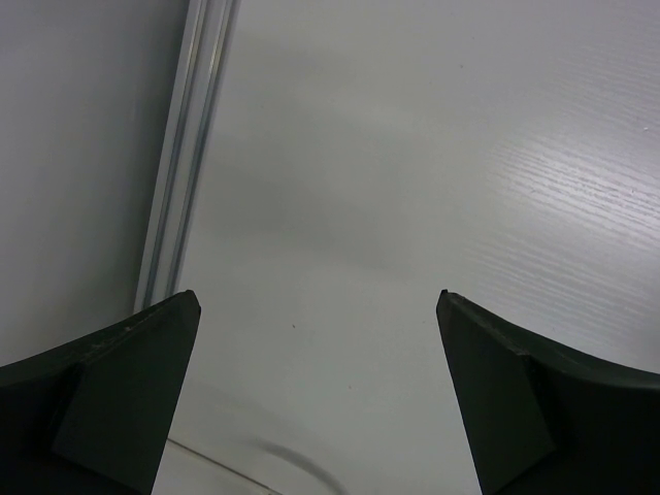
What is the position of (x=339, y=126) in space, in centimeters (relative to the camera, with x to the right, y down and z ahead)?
(0.4, -8.6, 28.7)

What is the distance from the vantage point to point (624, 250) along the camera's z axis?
26.2 centimetres

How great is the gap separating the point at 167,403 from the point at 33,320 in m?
0.337

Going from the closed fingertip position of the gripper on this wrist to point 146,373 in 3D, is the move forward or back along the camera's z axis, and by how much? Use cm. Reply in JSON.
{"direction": "back", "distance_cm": 4.2}

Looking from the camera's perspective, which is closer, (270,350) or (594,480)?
(594,480)

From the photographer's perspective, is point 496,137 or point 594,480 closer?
point 594,480

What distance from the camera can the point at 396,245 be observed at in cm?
29.8

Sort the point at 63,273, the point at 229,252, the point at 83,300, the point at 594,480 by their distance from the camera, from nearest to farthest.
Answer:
the point at 594,480, the point at 229,252, the point at 63,273, the point at 83,300

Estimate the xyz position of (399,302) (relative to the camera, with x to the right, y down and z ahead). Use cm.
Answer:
(5.0, 4.2, 30.9)

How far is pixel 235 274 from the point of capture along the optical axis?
33.7cm

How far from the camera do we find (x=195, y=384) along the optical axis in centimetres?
37.7

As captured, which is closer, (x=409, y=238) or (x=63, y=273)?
(x=409, y=238)

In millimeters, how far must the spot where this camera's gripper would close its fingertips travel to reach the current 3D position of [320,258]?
167

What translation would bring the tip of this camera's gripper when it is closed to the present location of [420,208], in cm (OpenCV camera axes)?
(6.8, -4.6, 13.8)

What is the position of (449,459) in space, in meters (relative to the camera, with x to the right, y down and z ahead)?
(0.096, 0.175, 0.332)

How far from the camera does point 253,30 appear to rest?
28.4 cm

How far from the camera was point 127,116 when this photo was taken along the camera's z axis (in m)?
0.369

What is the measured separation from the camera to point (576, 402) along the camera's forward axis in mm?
63

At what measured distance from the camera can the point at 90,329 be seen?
44.6cm

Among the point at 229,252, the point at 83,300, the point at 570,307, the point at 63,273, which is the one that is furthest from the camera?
the point at 83,300

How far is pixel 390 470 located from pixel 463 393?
27.6 cm

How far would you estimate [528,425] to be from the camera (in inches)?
3.11

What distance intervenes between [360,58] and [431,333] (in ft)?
0.673

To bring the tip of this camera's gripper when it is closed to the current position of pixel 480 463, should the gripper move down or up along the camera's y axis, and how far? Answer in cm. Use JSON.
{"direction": "down", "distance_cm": 3.8}

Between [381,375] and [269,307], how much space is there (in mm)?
107

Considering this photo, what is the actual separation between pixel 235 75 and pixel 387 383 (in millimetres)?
265

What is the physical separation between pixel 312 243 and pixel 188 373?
18.1 centimetres
